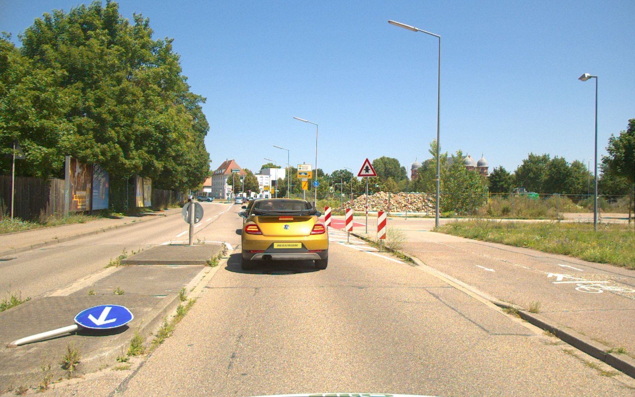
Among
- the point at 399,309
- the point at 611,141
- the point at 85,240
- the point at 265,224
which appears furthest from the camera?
the point at 611,141

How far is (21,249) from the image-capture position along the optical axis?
14.6 m

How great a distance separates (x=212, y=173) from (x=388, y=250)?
213 ft

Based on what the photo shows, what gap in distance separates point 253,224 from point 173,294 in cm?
231

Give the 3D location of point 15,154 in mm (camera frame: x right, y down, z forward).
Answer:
(-11213, -1436, 19470)

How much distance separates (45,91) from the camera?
2080 cm

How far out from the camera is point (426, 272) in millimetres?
10770

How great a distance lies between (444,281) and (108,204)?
2806 centimetres

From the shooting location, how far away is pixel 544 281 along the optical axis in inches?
365

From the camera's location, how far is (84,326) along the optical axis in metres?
5.33

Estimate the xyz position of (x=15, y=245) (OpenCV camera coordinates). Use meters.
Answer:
(-8.84, 1.37, 15.34)

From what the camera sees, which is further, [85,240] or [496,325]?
[85,240]

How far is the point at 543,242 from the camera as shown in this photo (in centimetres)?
1504

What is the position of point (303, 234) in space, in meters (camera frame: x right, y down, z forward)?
(-0.36, 0.71, 10.13)

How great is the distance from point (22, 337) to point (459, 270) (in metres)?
8.05

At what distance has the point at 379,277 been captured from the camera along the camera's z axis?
1005cm

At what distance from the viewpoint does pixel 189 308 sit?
728 centimetres

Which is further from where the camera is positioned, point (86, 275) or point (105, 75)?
point (105, 75)

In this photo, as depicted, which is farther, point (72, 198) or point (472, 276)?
point (72, 198)

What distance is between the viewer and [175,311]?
7.06 meters

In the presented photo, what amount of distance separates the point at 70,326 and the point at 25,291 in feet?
11.6

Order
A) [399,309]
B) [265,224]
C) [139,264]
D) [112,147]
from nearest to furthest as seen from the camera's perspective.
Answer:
[399,309]
[265,224]
[139,264]
[112,147]

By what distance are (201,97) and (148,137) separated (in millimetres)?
33567
